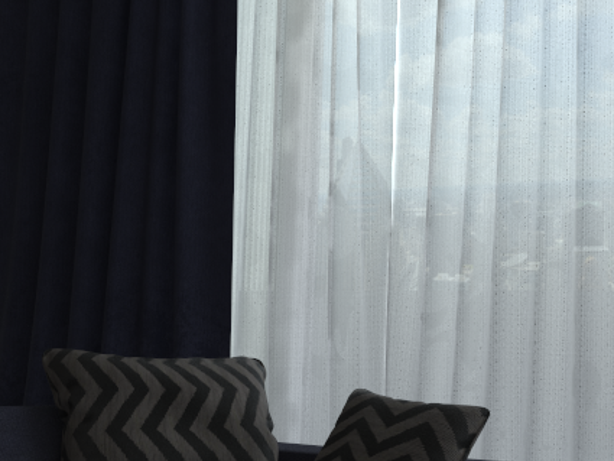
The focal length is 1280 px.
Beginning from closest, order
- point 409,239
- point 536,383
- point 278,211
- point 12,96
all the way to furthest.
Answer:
point 536,383, point 409,239, point 278,211, point 12,96

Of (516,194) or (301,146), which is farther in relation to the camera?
(301,146)

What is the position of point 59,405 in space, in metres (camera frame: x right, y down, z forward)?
(-0.60, 0.43, 3.16)

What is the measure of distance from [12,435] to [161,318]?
1399mm

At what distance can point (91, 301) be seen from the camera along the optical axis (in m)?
4.61

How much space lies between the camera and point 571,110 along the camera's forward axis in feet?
12.0

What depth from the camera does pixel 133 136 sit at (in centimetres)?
455

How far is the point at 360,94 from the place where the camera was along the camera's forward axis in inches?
159

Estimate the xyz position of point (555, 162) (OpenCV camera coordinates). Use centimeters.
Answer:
(71, -20, 362)

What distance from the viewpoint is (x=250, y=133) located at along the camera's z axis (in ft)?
14.2

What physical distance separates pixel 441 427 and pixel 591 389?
70cm

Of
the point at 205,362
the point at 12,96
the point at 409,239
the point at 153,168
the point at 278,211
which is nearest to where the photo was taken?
the point at 205,362

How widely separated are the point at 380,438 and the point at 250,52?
6.03 ft

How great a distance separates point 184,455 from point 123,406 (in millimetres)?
195

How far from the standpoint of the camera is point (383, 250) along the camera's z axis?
13.0 ft

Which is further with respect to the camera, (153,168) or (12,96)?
(12,96)

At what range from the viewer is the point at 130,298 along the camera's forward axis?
14.8ft

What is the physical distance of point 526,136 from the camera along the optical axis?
12.1 ft

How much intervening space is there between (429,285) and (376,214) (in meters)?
0.33

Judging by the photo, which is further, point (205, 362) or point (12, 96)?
point (12, 96)

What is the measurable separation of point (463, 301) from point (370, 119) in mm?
682

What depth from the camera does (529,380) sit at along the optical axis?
11.8ft

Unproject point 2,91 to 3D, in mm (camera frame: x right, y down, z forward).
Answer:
(-1171, -536, 5017)
